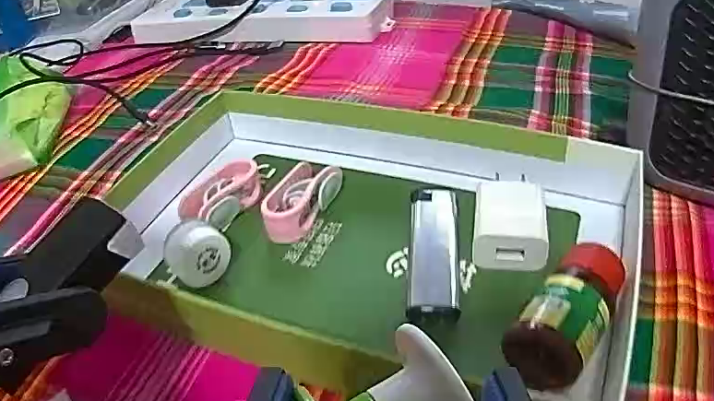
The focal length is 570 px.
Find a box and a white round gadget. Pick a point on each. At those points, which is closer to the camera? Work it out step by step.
Box: pixel (384, 149), depth ≈ 30.3 cm
White round gadget: pixel (199, 253), depth ≈ 23.7 cm
Compare the depths: 23.7 < 30.3
Answer: white round gadget
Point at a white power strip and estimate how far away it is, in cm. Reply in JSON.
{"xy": [352, 16], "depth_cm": 43.3}
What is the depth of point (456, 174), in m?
0.292
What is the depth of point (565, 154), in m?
0.264
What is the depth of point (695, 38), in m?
0.217
